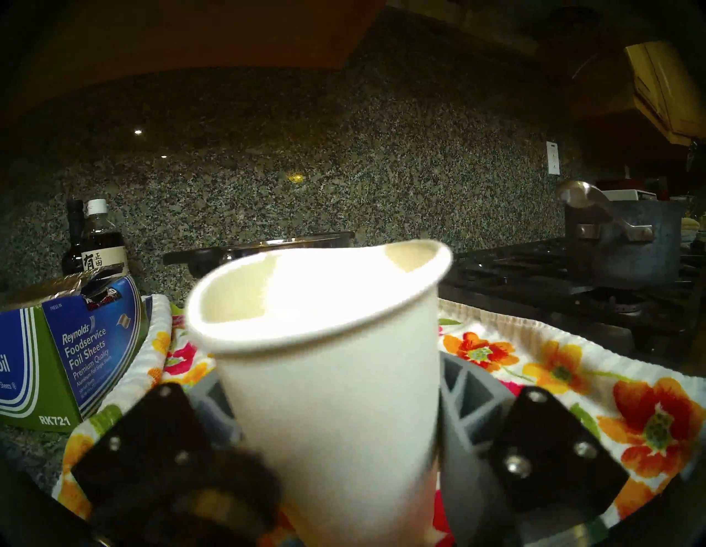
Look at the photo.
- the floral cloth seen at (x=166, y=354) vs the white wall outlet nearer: the floral cloth
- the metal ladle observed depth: 16 cm
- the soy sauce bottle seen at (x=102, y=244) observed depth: 33 cm
